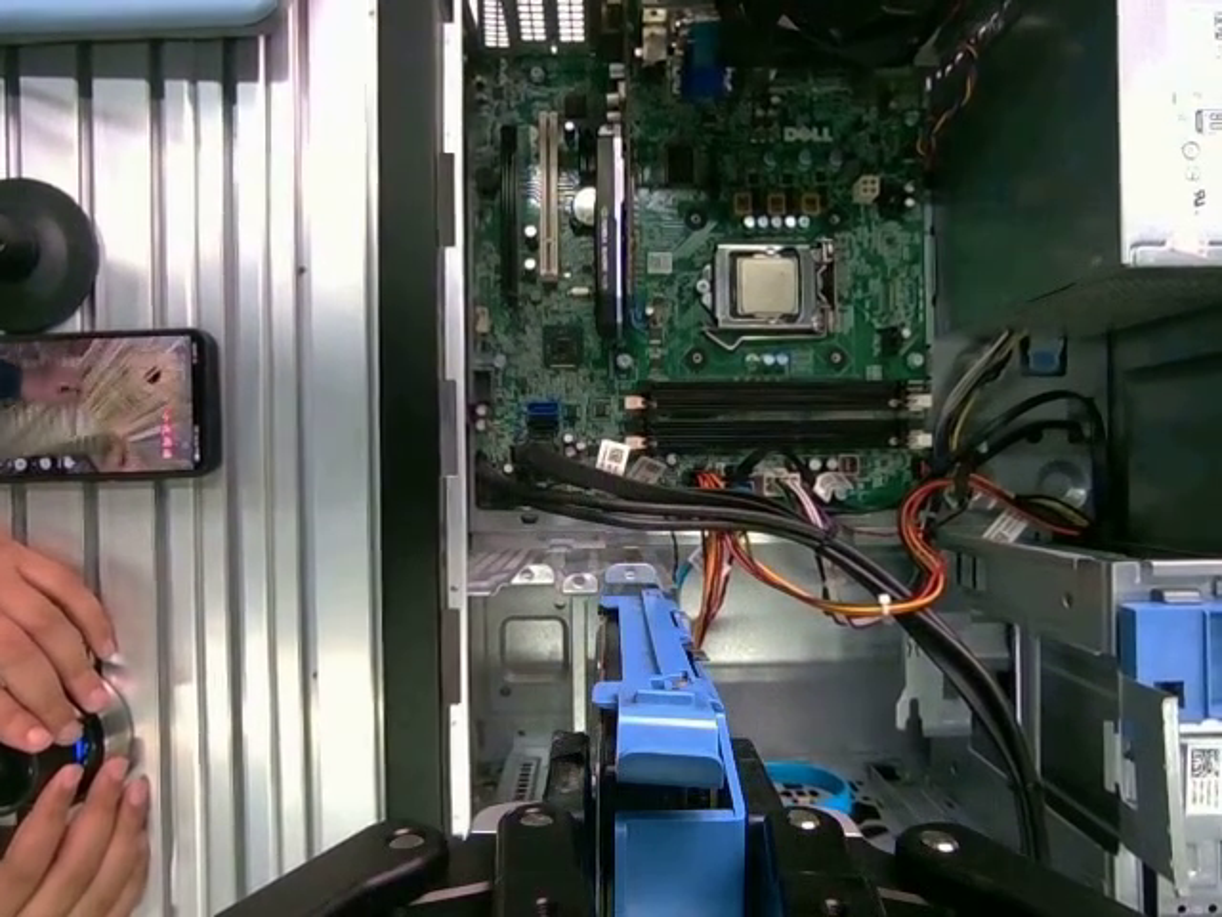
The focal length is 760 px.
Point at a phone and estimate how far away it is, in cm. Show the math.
Position in the image: (107, 405)
Opposite edges: (107, 332), (111, 477)
Span in pixels = √((111 − 107)² + (477 − 332)²) = 145 px
True span ≈ 7.8 cm
Depth = focal length × true span ÷ span in pixels = 760 × 7.8 ÷ 145 = 40.9 cm
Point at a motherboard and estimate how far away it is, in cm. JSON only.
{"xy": [697, 230], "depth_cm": 40.2}
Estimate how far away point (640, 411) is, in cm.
39.5
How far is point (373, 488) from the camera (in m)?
0.42
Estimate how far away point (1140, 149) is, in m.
0.27
